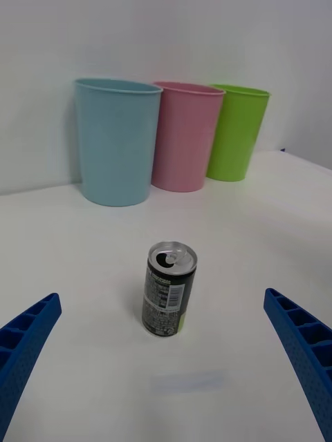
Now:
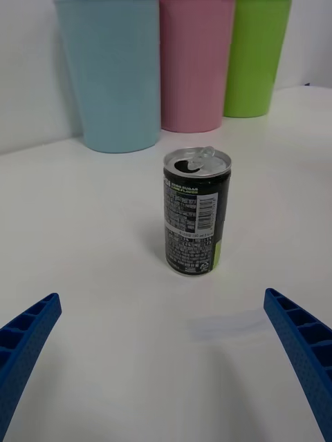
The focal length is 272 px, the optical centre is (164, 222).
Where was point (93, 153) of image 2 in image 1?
[89, 203]
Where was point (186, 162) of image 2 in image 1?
[165, 255]
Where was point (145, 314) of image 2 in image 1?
[121, 368]
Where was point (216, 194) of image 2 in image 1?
[184, 285]
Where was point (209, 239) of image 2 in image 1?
[175, 313]
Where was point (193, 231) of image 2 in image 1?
[164, 307]
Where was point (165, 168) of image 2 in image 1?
[149, 261]
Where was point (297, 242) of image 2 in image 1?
[245, 314]
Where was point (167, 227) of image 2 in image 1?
[145, 299]
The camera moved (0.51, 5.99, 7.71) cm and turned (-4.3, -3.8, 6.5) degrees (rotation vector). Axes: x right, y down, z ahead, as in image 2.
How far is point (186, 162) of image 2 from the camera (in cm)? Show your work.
Same point in image 1: (165, 255)
Lens distortion: small
Corrected for the turn = (165, 255) rotated by (4.3, 3.8, -6.5) degrees = (186, 233)
Parallax in y = 233 - 162 = 71 px
Pixels from centre = 233 - 222 = 11 px
Depth = (focal length * move down - pixels from centre * move ahead) / parallax = (272 * 5.99 - 11 * 7.71) / 71 = (1629.28 - 84.81) / 71 = 1544.47 / 71 = 21.8 cm
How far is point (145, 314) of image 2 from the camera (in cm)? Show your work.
Same point in image 1: (121, 368)
Lens distortion: small
Corrected for the turn = (121, 368) rotated by (4.3, 3.8, -6.5) degrees = (155, 345)
Parallax in y = 345 - 314 = 31 px
Pixels from centre = 345 - 222 = 123 px
Depth = (focal length * move down - pixels from centre * move ahead) / parallax = (272 * 5.99 - 123 * 7.71) / 31 = (1629.28 - 948.33) / 31 = 680.95 / 31 = 22.0 cm
